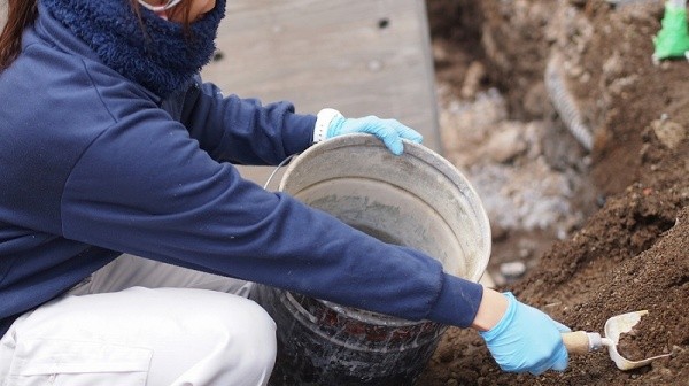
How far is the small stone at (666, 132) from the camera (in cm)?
295.7
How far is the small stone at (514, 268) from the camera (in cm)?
370.3
